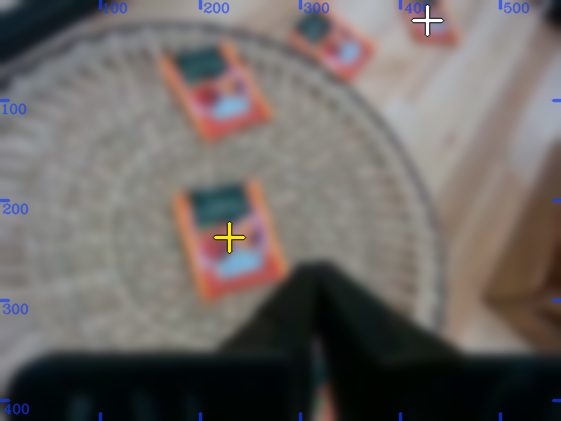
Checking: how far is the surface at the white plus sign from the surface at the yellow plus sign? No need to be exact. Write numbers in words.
Thirty-six centimetres
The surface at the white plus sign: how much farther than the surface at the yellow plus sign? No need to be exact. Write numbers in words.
Seventeen centimetres
